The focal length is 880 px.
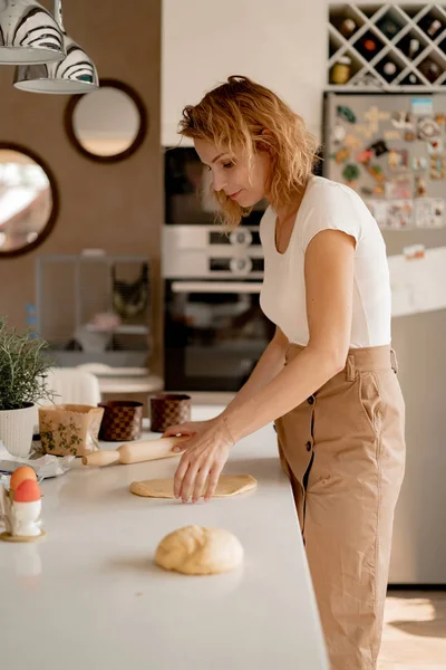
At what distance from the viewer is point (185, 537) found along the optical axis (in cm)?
111

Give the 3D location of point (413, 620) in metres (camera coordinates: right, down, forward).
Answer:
(0.67, 1.01, 3.10)

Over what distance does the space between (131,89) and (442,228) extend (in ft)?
6.74

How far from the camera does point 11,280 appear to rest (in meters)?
4.71

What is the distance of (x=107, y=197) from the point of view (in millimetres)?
4672

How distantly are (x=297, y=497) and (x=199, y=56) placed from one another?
2.10m

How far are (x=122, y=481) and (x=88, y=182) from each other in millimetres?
3334

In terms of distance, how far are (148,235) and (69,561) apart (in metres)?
3.61

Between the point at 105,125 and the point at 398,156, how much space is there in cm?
192

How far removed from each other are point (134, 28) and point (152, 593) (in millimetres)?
4061

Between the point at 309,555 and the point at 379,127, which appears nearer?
the point at 309,555

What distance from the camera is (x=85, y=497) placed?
146 centimetres

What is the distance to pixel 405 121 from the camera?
10.7 ft

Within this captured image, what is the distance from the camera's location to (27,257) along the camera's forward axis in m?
4.70

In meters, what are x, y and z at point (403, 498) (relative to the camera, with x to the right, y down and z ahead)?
(0.68, 0.61, 3.29)

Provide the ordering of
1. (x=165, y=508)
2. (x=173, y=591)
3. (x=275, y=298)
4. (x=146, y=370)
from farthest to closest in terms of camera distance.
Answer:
1. (x=146, y=370)
2. (x=275, y=298)
3. (x=165, y=508)
4. (x=173, y=591)

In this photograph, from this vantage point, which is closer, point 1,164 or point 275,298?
point 275,298

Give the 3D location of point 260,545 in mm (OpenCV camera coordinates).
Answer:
(52, 291, 1211)

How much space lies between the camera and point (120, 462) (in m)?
1.70

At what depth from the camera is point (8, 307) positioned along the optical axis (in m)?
4.71

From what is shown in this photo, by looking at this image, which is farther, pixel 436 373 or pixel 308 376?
pixel 436 373

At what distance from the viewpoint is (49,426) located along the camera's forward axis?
1.76 metres

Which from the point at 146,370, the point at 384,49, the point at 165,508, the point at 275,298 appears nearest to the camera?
the point at 165,508
